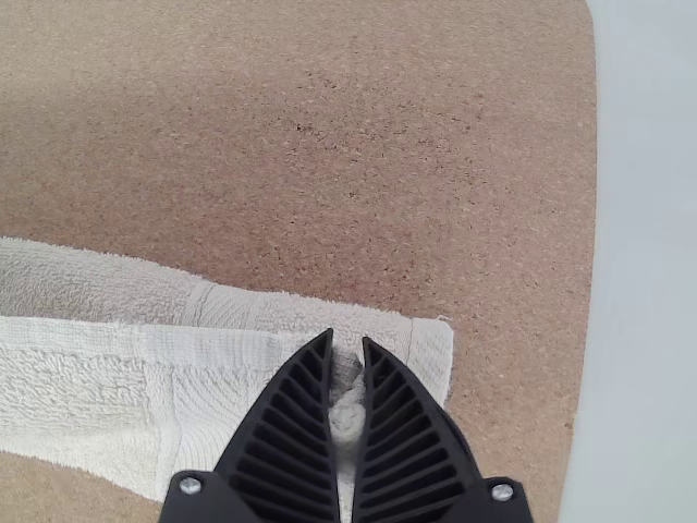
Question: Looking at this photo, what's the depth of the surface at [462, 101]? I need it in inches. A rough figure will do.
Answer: about 10 in

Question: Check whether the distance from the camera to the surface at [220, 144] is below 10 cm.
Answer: no

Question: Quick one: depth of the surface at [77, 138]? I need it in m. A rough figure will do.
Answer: about 0.24 m

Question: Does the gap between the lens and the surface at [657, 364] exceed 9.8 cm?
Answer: yes

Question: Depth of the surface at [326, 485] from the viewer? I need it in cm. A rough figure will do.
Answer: about 11 cm

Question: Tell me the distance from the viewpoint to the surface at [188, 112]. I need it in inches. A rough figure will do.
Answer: about 9 in

